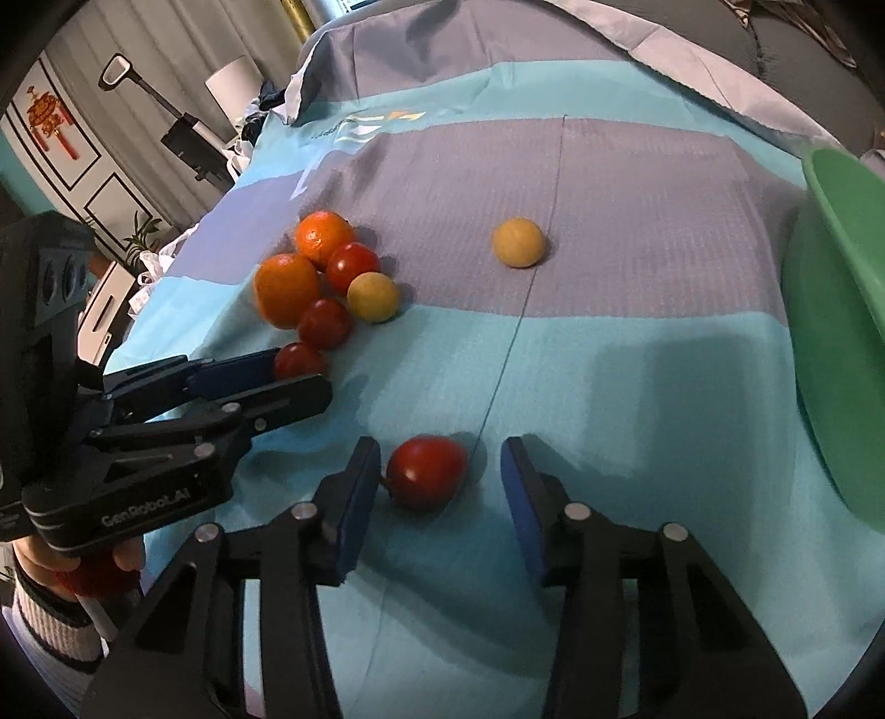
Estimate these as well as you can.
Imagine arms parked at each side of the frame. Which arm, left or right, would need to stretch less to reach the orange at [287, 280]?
left
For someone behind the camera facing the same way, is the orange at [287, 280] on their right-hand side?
no
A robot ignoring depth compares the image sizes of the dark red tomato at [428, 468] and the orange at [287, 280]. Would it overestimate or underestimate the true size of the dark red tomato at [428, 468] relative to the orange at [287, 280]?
overestimate
